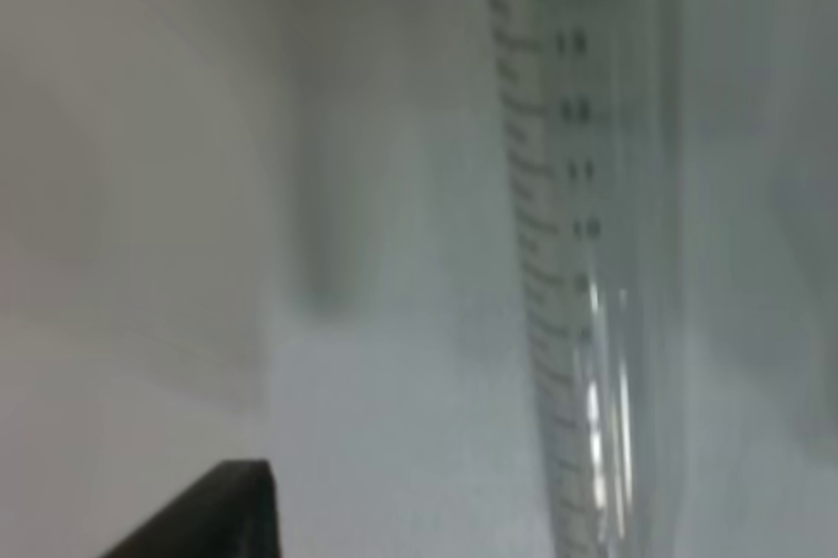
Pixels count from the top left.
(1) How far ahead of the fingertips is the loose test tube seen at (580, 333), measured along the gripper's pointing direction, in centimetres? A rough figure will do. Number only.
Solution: 2
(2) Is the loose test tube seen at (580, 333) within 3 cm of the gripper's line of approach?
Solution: Yep.
